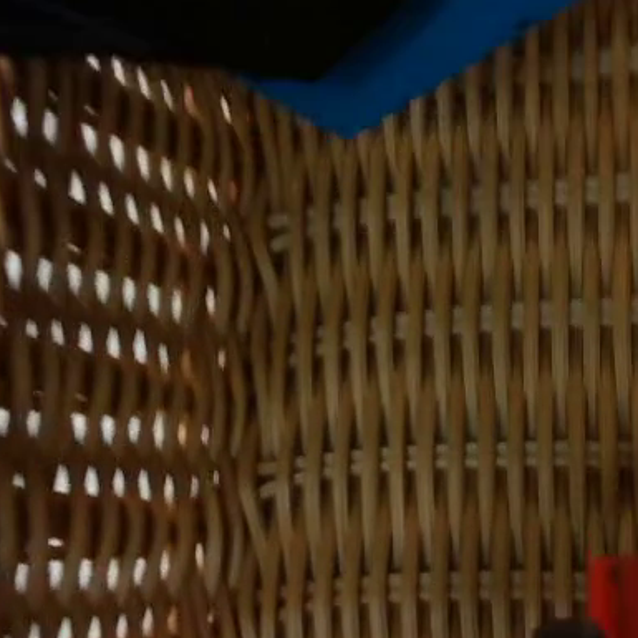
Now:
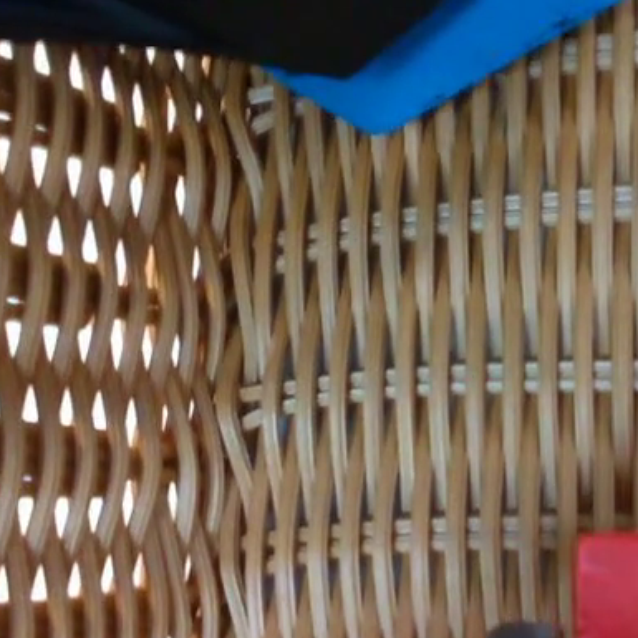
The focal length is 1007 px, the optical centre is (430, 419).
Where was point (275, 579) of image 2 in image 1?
[286, 626]
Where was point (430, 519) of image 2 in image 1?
[417, 574]
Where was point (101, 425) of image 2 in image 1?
[146, 496]
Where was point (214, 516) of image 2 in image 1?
[234, 572]
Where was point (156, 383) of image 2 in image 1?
[190, 461]
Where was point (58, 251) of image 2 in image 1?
[116, 354]
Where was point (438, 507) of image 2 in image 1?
[424, 564]
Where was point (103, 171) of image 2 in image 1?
[151, 289]
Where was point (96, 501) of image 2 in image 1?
[140, 559]
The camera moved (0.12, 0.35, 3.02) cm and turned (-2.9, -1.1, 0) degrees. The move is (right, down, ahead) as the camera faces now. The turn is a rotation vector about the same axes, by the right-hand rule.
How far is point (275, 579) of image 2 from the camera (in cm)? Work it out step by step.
In image 1: (286, 626)
Lens distortion: small
Corrected for the turn = (286, 626) rotated by (2.9, 1.1, 0) degrees = (307, 573)
Disparity in x = 307 − 275 = 32 px
Pixels from centre = 307 − 430 = -123 px
Depth = (focal length × move right − pixels from centre × move ahead) ÷ disparity = (1007 × 0.12 − (-123) × 3.02) ÷ 32 = (120.84 − (-371.46)) ÷ 32 = 492.3 ÷ 32 = 15.4 cm
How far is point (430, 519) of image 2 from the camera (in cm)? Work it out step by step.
In image 1: (417, 574)
Lens distortion: small
Corrected for the turn = (417, 574) rotated by (2.9, 1.1, 0) degrees = (436, 522)
Disparity in x = 436 − 430 = 6 px, too small to triangulate
Depth by eye ≈ 14.9 cm
